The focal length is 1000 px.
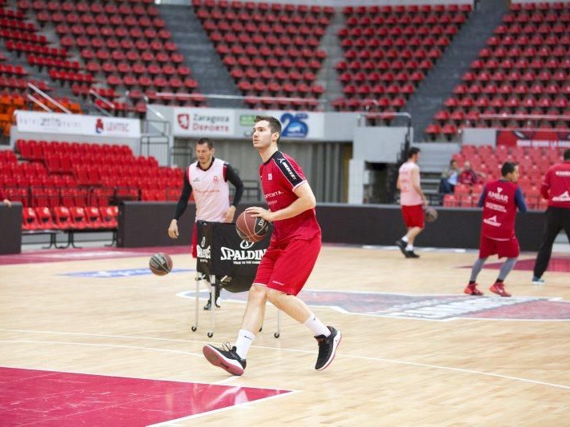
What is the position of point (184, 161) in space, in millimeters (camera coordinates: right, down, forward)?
(-3431, -1790, 34072)

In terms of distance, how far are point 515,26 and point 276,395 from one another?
32.1m

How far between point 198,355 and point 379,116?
2614 cm

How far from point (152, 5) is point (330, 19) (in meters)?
7.15

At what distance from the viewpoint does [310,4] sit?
40695 mm

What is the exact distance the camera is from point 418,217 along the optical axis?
67.3 ft

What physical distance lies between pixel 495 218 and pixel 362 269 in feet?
15.4

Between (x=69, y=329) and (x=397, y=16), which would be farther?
(x=397, y=16)

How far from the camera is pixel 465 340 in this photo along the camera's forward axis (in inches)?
393

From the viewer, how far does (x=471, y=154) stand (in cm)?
3058

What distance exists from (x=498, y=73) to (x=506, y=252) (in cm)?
2244

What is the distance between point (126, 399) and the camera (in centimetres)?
686

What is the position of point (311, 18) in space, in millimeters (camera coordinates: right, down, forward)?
(1069, -7773, 39820)

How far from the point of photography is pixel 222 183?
37.5 ft

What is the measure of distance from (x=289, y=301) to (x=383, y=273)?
9426mm

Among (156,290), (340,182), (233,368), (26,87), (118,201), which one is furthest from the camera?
(340,182)

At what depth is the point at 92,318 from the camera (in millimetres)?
11072

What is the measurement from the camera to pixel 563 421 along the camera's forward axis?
6.45 meters

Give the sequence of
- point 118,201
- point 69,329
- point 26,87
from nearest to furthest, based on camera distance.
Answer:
point 69,329 < point 118,201 < point 26,87

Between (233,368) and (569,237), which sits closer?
(233,368)

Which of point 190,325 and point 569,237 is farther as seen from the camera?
point 569,237

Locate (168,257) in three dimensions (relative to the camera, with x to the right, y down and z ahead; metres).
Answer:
(-1.23, 0.47, 10.52)

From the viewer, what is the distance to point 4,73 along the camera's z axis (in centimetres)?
3032
